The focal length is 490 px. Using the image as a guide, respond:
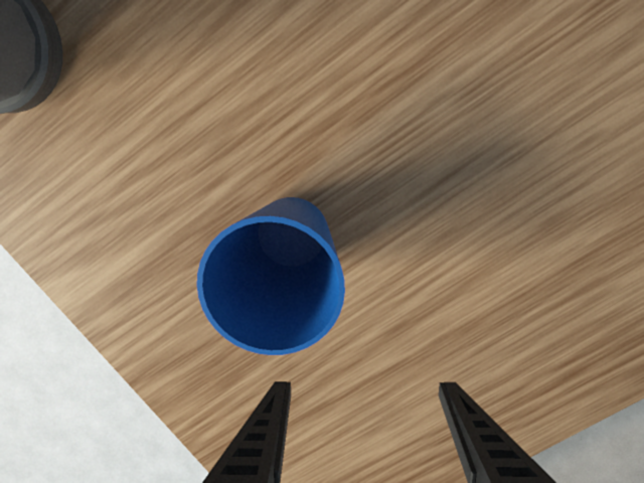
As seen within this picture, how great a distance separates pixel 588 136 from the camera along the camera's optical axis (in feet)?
1.104

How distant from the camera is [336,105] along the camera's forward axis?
1.108 ft

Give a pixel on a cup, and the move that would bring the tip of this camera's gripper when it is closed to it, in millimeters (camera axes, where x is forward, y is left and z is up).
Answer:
[273,279], offset (196, 47, 18)

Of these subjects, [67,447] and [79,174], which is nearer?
[79,174]

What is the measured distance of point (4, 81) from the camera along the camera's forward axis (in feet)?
0.987

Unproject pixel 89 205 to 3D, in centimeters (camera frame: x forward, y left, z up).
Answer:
(36.5, 17.4, 2.7)

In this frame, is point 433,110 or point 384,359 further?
point 384,359

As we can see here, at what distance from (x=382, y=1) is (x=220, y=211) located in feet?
0.598

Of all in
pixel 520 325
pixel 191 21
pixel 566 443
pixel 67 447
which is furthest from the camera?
pixel 67 447

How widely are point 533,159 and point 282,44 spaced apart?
0.627 feet

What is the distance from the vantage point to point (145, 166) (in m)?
0.355

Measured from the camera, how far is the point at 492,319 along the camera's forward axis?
1.237 ft

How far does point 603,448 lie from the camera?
38.7 centimetres

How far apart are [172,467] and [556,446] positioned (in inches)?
49.10

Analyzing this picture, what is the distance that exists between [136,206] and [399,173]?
0.196 m

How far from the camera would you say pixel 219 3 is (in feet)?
1.059

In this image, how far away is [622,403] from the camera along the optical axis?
15.45 inches

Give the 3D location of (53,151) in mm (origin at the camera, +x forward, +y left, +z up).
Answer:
(355, 195, 65)
